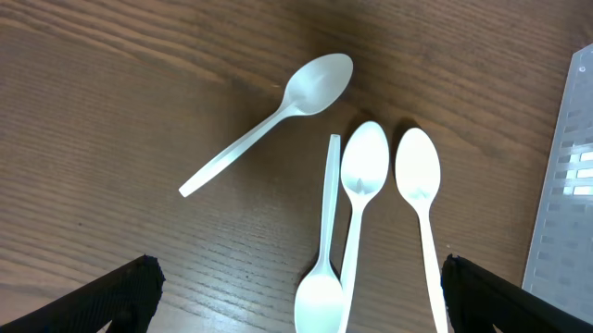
depth from camera for point (x=212, y=93)
Report lengths in meters. Round it. Tell me briefly. It's roughly 0.24 meters from the lens.
Can you tell how far point (x=323, y=112) is from the camera? Report lengths in meters. Round it. Tell me briefly. It's about 0.25 meters away.
Point (x=460, y=310) or point (x=97, y=237): which one is farther away from the camera? Tell me briefly. It would be point (x=97, y=237).
From where this photo was taken, how far away is point (x=337, y=57)? Report lengths in meters. Round it. Tell me briefly. Estimated at 0.24 meters.
